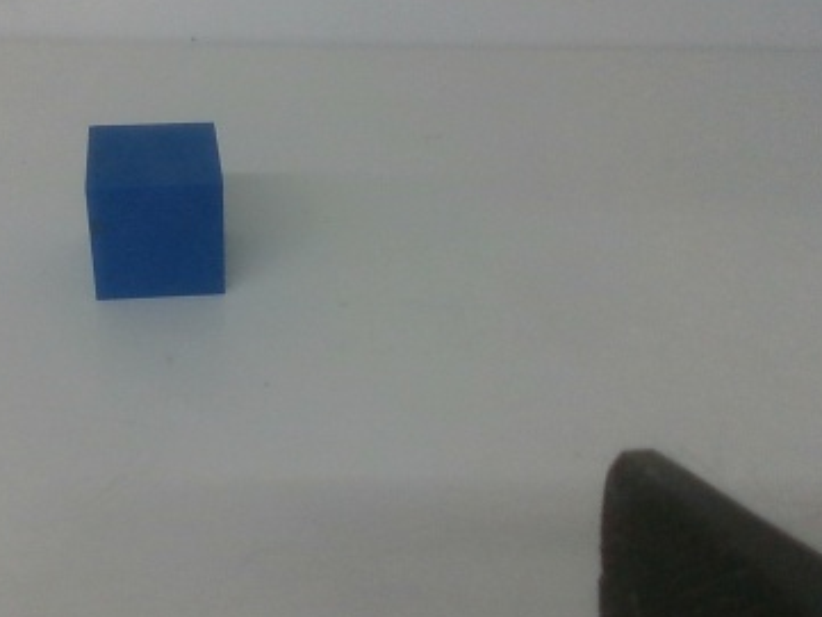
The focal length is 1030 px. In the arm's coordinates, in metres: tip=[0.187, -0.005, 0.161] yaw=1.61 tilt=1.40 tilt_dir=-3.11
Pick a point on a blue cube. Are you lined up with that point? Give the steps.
Blue cube: pixel (155, 171)
Where the gripper would land, going straight down: below the image
Offset right in the image: about -0.040 m
Offset up in the image: about 0.259 m
Image right, in the arm's axes = (cos(yaw), sin(yaw)) = (cos(1.61), sin(1.61)) = (-0.039, 0.999)
Image up, in the arm's axes = (-sin(yaw), cos(yaw)) = (-0.999, -0.039)
Move = offset right * image right + offset up * image up = -0.040 * (-0.039, 0.999) + 0.259 * (-0.999, -0.039) = (-0.257, -0.050) m
Target = tip + move = (0.187, -0.005) + (-0.257, -0.050) = (-0.070, -0.055) m
Distance to move = sqrt((-0.257)^2 + (-0.050)^2) = 0.262 m
Lined up (within 0.02 m)? 0.262 >= 0.02, so no
